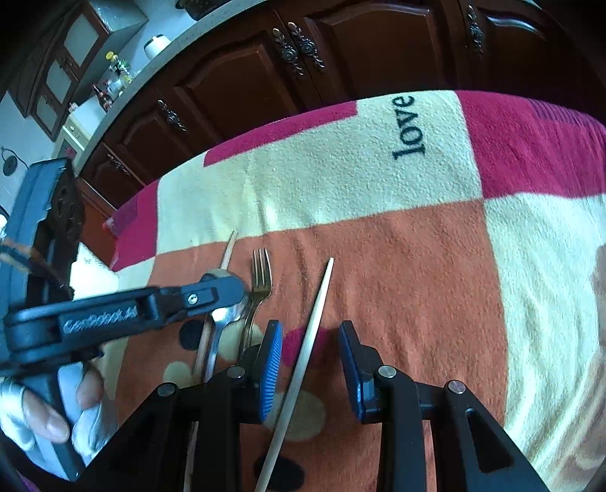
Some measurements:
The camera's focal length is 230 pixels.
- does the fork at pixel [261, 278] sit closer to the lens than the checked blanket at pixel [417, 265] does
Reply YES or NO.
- NO
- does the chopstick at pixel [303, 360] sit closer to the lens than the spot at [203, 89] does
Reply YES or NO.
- YES
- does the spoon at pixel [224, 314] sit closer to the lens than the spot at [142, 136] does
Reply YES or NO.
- YES
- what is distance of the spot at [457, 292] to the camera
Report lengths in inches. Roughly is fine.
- Somewhere near 4 in.
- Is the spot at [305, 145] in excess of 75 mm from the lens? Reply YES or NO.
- YES
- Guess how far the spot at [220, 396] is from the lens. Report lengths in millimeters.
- That's 64 mm.
